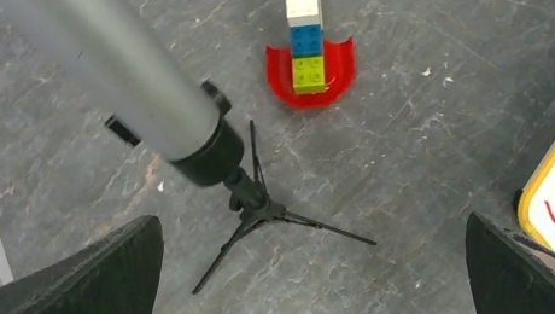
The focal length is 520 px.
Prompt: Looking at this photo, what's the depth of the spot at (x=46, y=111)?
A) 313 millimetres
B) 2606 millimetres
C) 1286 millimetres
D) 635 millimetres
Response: D)

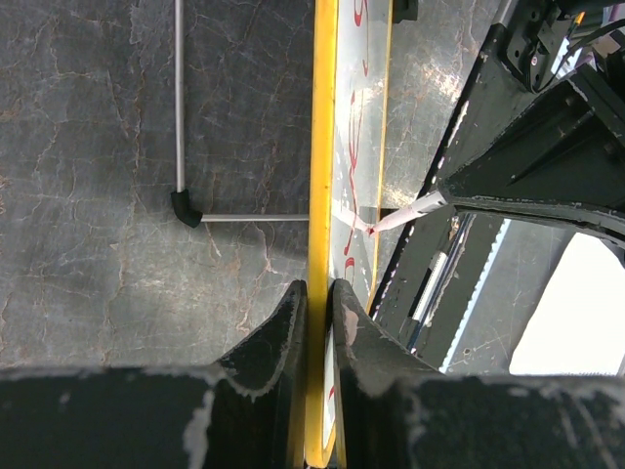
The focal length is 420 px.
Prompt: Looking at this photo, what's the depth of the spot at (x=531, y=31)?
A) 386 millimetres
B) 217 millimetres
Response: A)

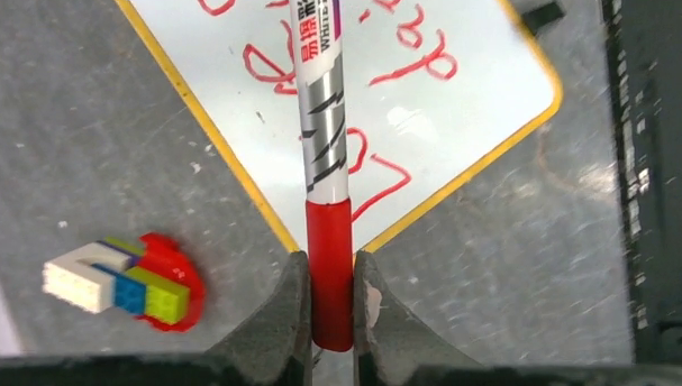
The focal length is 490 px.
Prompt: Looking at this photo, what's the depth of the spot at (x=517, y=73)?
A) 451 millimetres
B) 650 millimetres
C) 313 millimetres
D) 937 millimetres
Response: C)

